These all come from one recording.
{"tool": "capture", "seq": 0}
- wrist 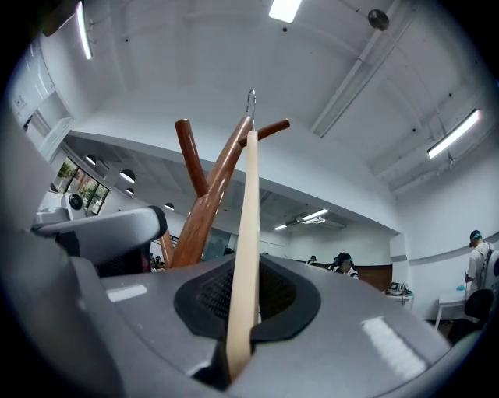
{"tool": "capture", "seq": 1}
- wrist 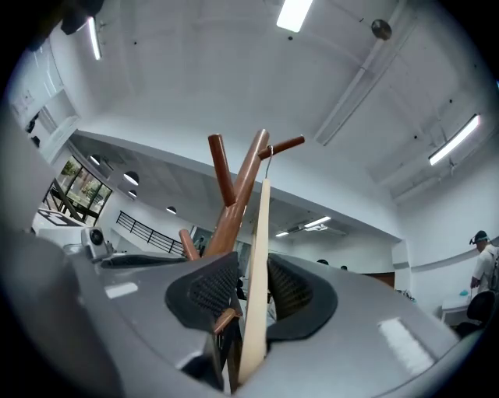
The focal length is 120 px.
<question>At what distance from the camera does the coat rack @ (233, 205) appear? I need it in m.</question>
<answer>0.15 m</answer>
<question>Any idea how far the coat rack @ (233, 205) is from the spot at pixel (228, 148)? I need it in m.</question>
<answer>1.29 m</answer>
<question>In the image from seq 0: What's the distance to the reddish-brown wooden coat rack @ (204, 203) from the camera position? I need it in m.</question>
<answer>0.13 m</answer>
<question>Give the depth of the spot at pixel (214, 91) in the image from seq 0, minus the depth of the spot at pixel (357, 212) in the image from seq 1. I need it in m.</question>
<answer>0.23 m</answer>
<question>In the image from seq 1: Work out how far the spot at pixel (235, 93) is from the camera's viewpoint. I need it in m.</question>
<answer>1.55 m</answer>
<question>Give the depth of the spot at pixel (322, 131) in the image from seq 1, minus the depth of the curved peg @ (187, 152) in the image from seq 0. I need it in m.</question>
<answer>1.49 m</answer>
